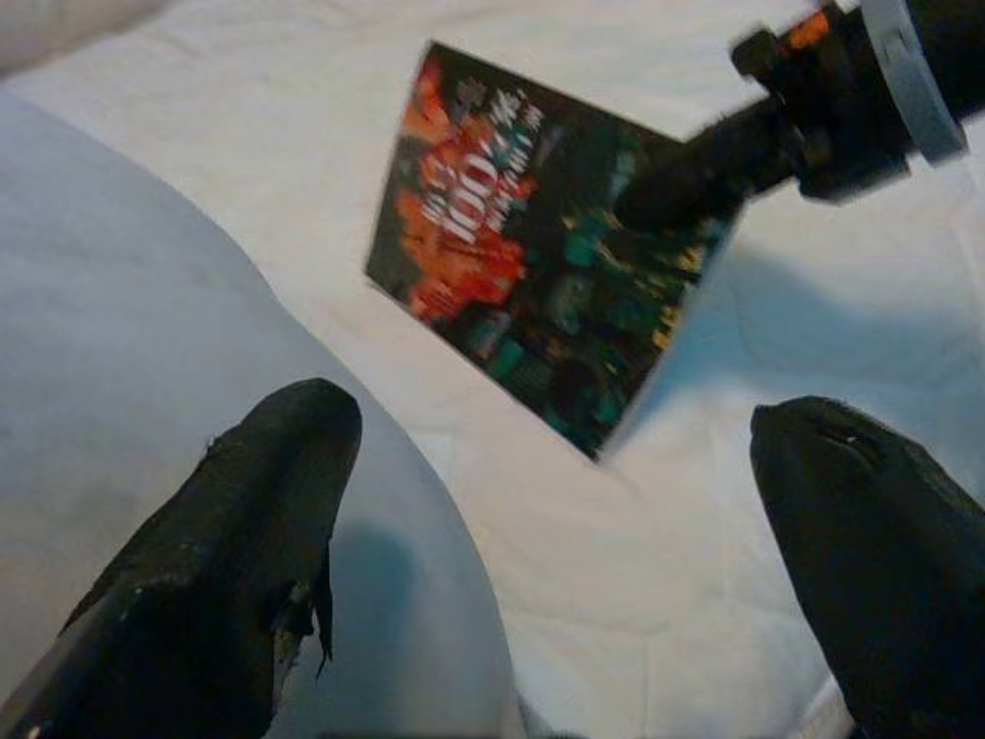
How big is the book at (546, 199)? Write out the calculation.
Actual size: about 14.6 cm
Edges: (464, 355), (594, 108)
Size in pixels = sqrt((594 - 464)^2 + (355 - 108)^2) = 279 px
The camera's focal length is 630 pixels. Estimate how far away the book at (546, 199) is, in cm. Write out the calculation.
Depth = focal length * actual size / size in pixels = 630 * 14.6 / 279 = 33.0 cm
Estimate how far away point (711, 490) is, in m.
0.284
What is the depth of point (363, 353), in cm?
37.5
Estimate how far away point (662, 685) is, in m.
0.246
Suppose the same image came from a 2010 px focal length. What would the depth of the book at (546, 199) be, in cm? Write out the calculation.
Depth = focal length * actual size / size in pixels = 2010 * 14.6 / 279 = 105.2 cm
